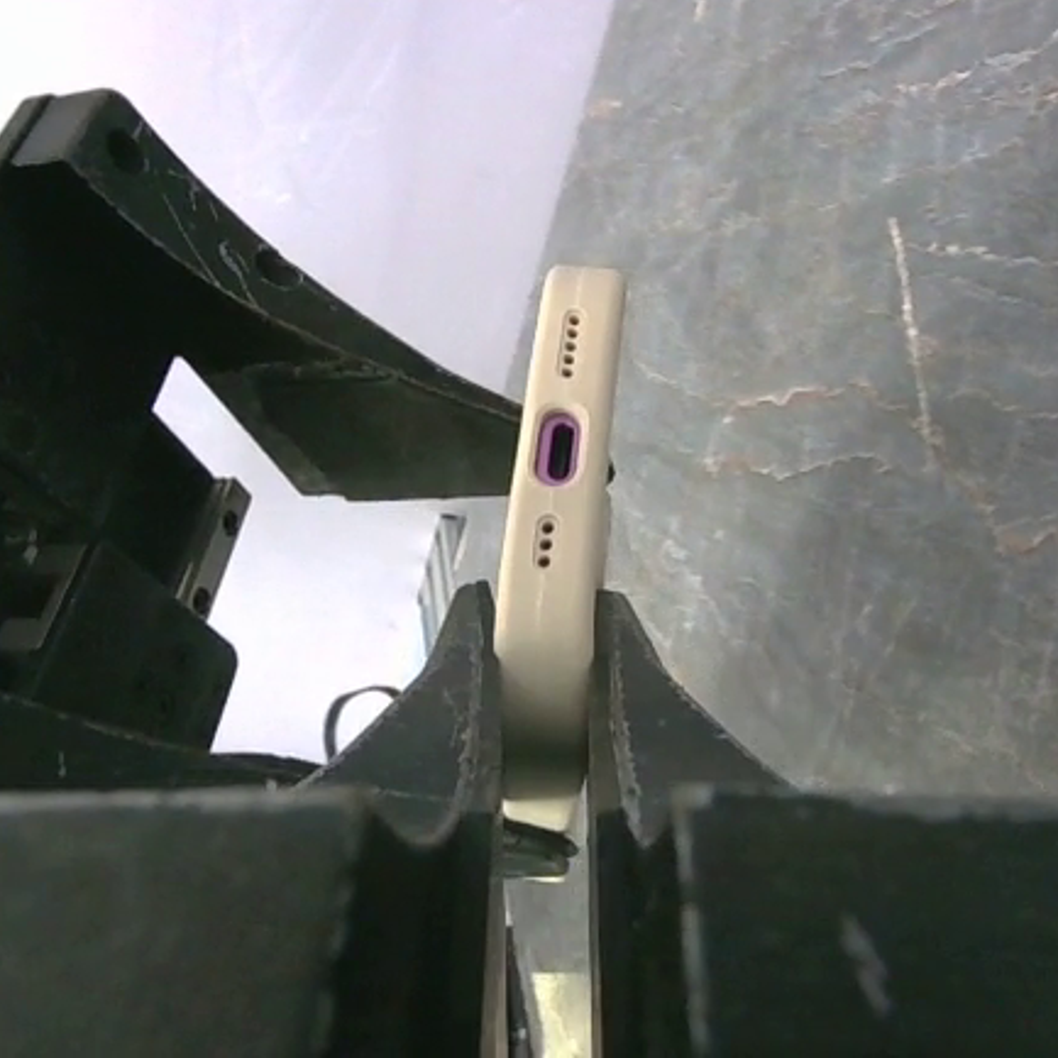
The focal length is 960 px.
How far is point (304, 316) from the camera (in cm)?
17.4
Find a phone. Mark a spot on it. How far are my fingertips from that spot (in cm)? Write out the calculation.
Where the fingertips would meet: at (557, 607), depth: about 14.9 cm
Phone: at (560, 514), depth: about 11.8 cm
Ahead = object depth - fingertip depth = 11.8 - 14.9 = -3.1 cm
Right of the fingertips: about 0.1 cm
Down from the fingertips: about -1.6 cm
Straight-line distance = sqrt(ahead^2 + right^2 + down^2) = sqrt((-3.1)^2 + 0.1^2 + (-1.6)^2) = 3.5 cm
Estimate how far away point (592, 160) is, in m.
0.506
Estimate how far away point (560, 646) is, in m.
0.110
